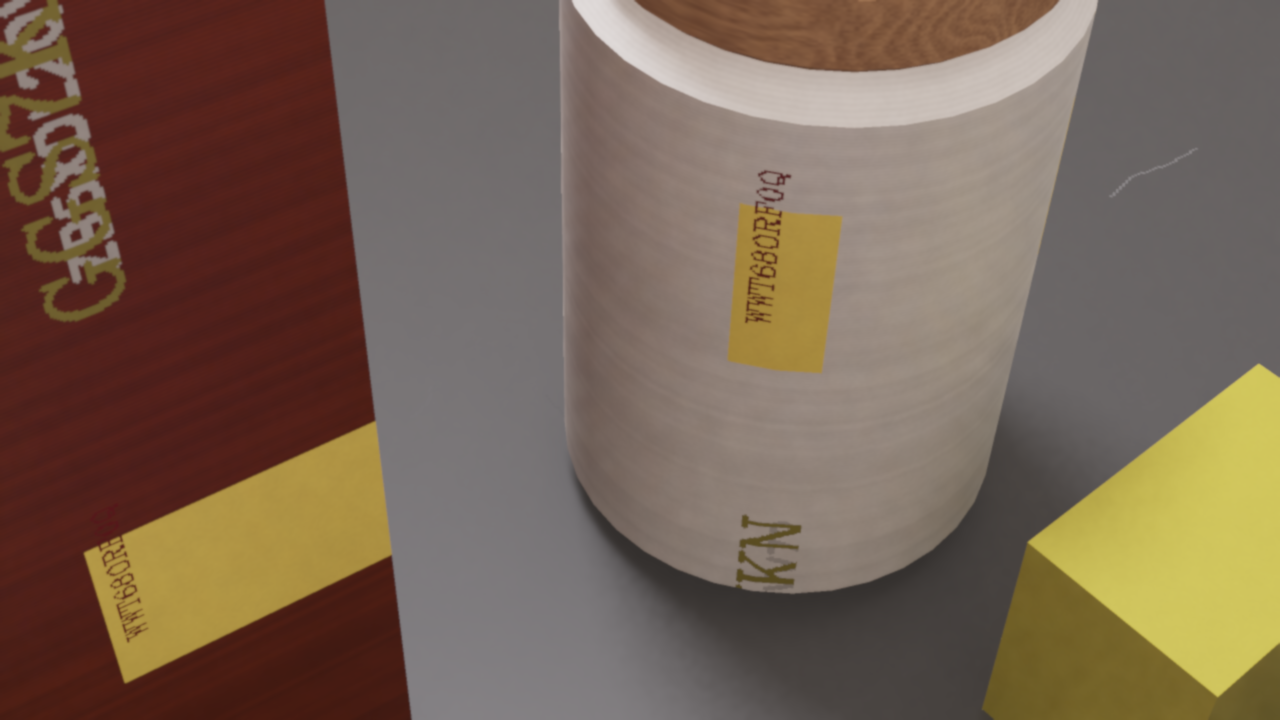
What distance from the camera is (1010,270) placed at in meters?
0.292

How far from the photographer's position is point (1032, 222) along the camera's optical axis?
11.41 inches

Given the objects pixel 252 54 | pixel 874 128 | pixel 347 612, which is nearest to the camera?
pixel 252 54

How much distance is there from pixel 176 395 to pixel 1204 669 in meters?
0.146

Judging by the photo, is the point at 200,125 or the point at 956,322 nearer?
the point at 200,125

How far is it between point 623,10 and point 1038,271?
0.507ft

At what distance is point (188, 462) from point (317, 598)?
4.0 cm

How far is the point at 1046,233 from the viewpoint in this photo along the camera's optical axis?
0.399m

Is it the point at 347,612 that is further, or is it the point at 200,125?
the point at 347,612

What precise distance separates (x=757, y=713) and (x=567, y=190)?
0.091 meters

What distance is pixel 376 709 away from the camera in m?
0.298

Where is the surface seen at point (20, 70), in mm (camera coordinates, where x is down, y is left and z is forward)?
(-28, 60, 188)

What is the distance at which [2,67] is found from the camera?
0.614ft

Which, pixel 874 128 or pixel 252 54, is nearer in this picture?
pixel 252 54

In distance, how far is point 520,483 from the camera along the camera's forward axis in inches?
13.87

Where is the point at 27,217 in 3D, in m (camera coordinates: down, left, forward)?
(-0.015, 0.063, 0.200)

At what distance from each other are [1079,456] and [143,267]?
200 mm

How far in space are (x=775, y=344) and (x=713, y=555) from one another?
54 mm

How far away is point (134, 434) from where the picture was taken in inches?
9.05

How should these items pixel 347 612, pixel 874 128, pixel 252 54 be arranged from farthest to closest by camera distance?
1. pixel 347 612
2. pixel 874 128
3. pixel 252 54

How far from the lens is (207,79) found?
0.202m

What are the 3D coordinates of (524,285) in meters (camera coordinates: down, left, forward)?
(-0.015, 0.023, 0.386)

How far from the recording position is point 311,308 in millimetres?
233
